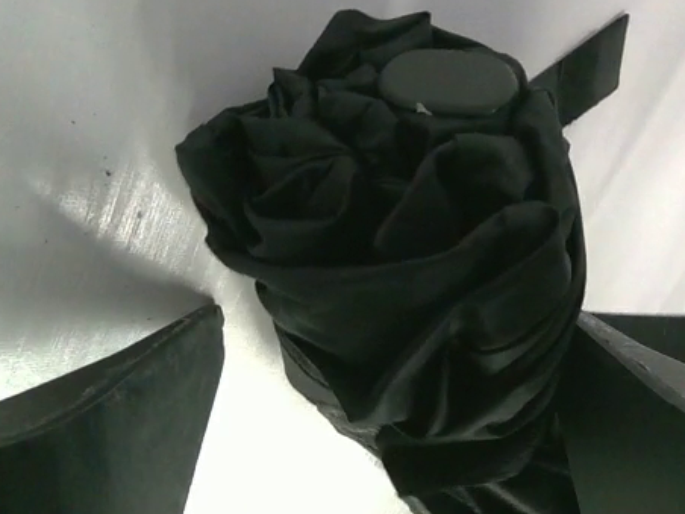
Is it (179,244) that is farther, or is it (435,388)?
(179,244)

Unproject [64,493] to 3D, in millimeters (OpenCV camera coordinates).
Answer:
(-38, 32, 83)

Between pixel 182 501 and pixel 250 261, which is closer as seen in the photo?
pixel 250 261

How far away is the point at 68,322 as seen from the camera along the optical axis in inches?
5.06

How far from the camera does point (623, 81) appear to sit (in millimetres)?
215

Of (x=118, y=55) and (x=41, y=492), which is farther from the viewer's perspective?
(x=118, y=55)

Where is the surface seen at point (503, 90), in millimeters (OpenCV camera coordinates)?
(28, -29, 101)

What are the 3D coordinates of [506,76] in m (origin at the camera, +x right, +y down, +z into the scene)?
(0.029, -0.032, 0.103)

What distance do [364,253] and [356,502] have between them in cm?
21.5

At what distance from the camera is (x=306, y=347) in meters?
0.105

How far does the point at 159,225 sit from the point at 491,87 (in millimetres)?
74

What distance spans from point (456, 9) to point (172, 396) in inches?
4.44

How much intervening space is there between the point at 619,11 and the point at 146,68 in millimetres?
157

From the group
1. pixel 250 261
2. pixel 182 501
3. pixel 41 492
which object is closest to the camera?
pixel 41 492

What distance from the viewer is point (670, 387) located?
8.8 centimetres

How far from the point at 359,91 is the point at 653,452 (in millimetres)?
76

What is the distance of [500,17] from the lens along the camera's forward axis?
0.157 m

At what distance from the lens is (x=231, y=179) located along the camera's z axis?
10.6cm

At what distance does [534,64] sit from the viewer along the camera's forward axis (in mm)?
177

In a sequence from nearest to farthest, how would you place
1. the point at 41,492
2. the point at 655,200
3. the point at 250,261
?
the point at 41,492 → the point at 250,261 → the point at 655,200

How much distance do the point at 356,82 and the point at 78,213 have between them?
0.192ft

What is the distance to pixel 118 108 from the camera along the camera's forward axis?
109 millimetres

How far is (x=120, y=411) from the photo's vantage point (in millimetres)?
100
